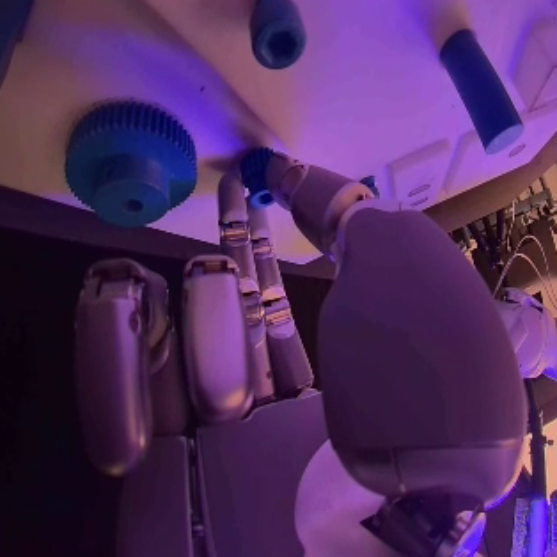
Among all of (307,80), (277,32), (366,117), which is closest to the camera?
(277,32)

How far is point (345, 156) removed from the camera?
135mm

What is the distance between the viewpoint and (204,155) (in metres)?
0.112

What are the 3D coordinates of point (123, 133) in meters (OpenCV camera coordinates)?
(-0.059, -0.040, 0.072)

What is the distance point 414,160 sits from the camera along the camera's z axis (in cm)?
14.9

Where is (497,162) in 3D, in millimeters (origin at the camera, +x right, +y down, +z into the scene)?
(225, -96, 166)

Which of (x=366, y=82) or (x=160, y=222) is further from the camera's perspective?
(x=160, y=222)

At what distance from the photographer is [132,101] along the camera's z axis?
72mm

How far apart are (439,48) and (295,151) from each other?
0.077m

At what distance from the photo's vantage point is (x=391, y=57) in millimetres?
65

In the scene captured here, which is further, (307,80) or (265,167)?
(265,167)

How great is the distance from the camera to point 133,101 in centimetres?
7.3

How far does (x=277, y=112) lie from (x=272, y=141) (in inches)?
1.22

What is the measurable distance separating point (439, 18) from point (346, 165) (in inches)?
3.96

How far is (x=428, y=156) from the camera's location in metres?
0.144

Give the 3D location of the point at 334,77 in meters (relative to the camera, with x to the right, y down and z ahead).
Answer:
(0.019, -0.060, 0.074)

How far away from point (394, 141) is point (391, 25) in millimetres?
85

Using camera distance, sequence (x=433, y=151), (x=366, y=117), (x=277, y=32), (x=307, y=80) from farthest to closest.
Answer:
(x=433, y=151) > (x=366, y=117) > (x=307, y=80) > (x=277, y=32)

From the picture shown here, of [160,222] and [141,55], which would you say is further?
[160,222]

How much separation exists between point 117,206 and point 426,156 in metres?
0.194

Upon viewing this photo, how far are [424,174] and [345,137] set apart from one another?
0.102m

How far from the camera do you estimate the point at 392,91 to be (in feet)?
0.276

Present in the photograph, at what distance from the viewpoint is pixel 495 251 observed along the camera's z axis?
1.905ft
